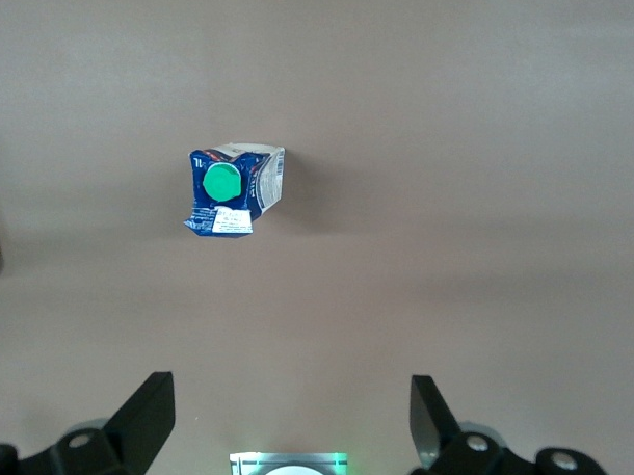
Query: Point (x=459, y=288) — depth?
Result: Close to 58.5 cm.
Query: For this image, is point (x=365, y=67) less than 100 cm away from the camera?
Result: Yes.
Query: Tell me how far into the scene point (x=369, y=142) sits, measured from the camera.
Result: That's 53.3 cm.
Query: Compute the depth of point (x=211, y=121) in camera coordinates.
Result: Around 53.1 cm.
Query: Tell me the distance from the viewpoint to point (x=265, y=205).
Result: Close to 44.7 cm.
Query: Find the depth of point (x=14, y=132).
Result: Its depth is about 54.2 cm.
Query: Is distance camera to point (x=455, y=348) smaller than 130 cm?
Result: Yes.
